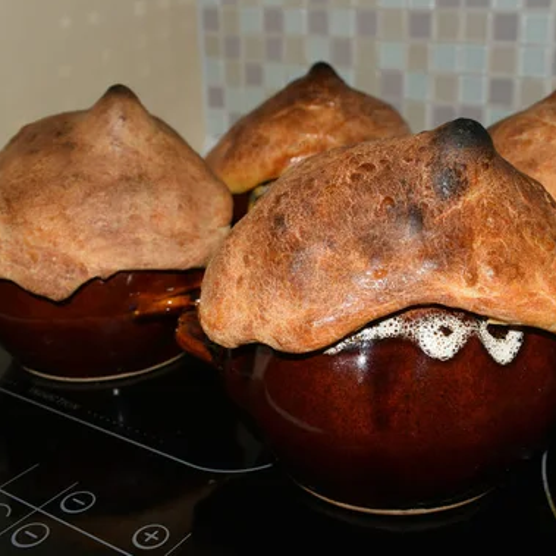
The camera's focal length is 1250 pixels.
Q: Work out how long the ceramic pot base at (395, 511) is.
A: Approx. 0.071 meters
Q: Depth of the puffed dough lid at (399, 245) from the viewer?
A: Approx. 0.418 meters
